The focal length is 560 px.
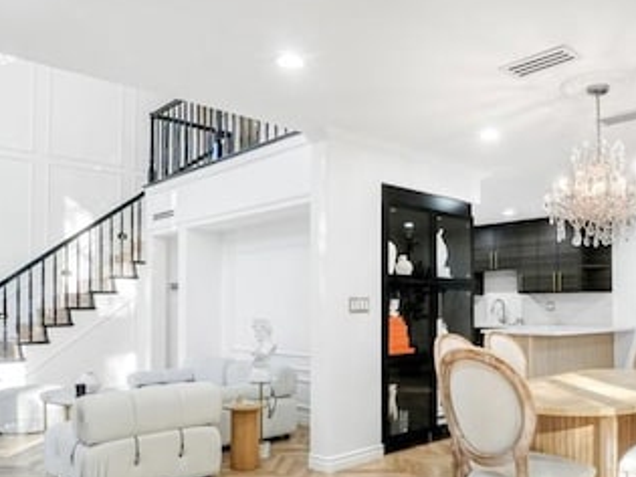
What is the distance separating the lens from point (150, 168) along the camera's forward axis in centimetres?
919

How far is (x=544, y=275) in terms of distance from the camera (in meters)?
7.70

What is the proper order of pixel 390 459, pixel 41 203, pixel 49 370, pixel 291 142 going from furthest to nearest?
pixel 41 203, pixel 49 370, pixel 291 142, pixel 390 459

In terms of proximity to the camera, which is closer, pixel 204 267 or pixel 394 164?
pixel 394 164

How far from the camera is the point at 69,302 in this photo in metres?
7.74

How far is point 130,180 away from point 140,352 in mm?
3045

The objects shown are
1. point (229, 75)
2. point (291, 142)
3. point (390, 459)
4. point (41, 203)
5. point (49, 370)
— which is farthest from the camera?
point (41, 203)

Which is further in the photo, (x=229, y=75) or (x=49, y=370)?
(x=49, y=370)

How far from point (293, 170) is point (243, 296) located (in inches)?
86.8

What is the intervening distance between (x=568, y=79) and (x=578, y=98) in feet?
1.12

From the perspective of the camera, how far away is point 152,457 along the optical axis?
3742 millimetres

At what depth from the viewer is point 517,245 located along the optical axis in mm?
8121

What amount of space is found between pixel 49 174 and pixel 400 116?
635cm

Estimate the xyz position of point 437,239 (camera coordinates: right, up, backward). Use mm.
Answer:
(1151, -18, -5298)

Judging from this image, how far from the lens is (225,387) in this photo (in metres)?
5.16

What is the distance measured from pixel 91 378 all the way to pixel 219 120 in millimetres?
3642

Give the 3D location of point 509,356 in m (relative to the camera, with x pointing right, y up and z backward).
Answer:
(1.29, -0.79, -3.57)

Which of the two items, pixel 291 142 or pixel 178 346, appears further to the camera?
pixel 178 346

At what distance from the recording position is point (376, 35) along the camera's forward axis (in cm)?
290

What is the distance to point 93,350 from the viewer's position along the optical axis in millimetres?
7207

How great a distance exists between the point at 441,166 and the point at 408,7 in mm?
2834

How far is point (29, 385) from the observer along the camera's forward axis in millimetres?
6601

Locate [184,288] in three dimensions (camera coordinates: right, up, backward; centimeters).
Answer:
(-153, -62, -693)
